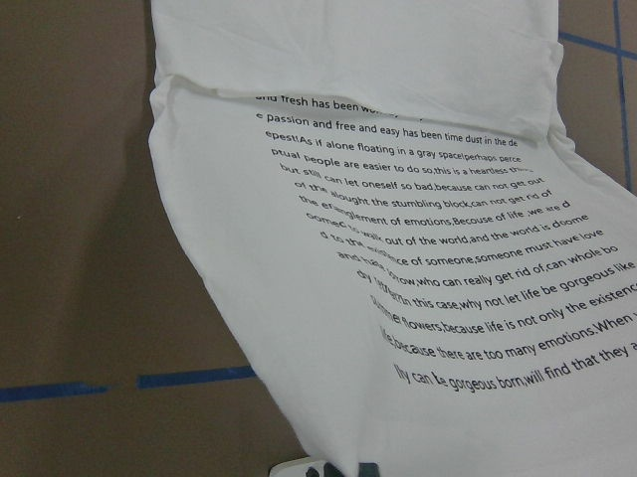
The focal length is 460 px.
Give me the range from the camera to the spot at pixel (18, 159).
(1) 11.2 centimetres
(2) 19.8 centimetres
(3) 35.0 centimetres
3
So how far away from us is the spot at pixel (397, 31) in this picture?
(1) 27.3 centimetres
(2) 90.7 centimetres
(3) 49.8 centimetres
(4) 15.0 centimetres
3
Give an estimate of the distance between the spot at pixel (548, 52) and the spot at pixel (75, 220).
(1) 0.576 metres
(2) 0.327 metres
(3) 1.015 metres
1
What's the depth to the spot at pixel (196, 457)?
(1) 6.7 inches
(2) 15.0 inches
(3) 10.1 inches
2
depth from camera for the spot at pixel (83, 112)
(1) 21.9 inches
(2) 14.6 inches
2
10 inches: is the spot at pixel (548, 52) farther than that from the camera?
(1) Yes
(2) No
1
